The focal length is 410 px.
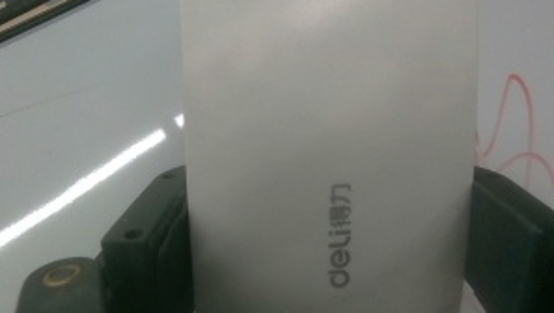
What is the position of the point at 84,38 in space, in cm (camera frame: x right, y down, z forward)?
(-6.7, -4.1, 14.4)

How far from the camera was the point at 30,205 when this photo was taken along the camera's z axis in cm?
13.2

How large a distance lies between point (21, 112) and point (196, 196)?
0.089 m

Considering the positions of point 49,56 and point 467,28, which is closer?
point 467,28

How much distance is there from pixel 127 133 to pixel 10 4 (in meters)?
1.606

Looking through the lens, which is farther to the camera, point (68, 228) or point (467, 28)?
point (68, 228)

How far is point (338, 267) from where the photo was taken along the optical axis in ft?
0.278

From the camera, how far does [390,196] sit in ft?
0.275

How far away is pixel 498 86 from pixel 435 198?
0.121 meters

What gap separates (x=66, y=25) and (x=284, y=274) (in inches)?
4.67

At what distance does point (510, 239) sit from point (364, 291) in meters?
0.031

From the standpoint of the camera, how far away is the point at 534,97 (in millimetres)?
181

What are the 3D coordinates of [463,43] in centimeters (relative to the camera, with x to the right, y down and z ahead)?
(3.9, -2.3, 8.3)

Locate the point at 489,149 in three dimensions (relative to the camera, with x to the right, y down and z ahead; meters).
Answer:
(0.093, -0.003, 0.174)

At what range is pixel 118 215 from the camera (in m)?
0.137

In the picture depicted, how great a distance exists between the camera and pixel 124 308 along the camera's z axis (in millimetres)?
70

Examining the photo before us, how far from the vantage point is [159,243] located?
0.072 metres

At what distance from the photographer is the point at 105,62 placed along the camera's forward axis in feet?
0.472

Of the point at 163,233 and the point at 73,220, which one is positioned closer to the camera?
the point at 163,233

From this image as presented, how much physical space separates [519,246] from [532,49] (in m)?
0.152

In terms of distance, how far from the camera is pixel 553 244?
0.066 m
